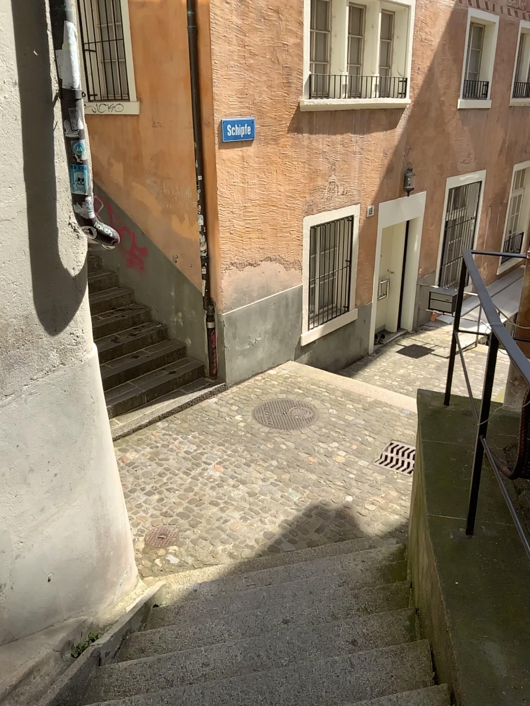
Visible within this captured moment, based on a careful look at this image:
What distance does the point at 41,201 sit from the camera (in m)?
2.13

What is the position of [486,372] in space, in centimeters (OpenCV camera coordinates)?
(85, 8, 229)

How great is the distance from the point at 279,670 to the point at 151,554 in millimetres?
2103

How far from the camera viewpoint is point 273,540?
4.40 m

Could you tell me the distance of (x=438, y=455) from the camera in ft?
9.60

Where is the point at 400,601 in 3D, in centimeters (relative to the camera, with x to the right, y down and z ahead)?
(65, 122, 286)

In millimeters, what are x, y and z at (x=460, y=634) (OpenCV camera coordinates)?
(643, 936, 1941)

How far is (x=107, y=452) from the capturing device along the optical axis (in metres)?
2.88

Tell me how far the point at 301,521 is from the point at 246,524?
0.45m

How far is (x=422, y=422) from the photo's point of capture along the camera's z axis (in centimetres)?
326

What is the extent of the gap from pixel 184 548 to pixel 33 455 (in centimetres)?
224

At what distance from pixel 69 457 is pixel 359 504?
9.85 feet

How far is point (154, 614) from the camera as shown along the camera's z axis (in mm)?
3184

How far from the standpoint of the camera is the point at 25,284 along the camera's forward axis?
215 centimetres

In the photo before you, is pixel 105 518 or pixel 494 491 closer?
pixel 494 491

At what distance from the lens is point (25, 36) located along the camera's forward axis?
1.93 meters

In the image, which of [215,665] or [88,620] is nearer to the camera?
[215,665]

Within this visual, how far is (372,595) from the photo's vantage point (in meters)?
2.94

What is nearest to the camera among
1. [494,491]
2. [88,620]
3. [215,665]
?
[215,665]

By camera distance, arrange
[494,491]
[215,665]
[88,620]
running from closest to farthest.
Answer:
[215,665], [494,491], [88,620]

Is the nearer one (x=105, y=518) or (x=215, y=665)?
(x=215, y=665)

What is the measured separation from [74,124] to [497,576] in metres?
2.27

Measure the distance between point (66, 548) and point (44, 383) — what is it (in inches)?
31.4
